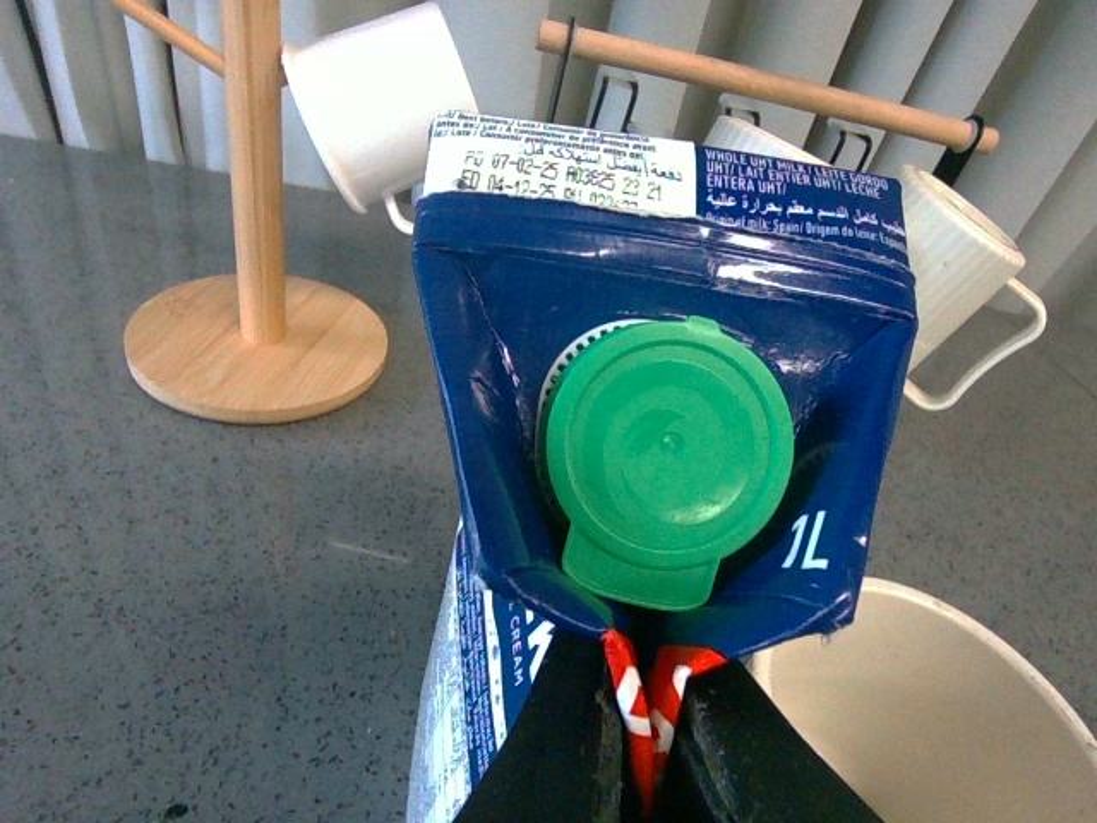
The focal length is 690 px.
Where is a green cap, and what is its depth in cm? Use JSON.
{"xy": [667, 453], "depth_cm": 7.8}
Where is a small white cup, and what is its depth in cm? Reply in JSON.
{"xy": [369, 103], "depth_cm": 26.9}
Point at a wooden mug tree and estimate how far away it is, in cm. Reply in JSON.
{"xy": [259, 328], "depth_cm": 34.5}
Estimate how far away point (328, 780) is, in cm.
20.7
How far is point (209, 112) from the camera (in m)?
0.499
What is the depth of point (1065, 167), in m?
0.572
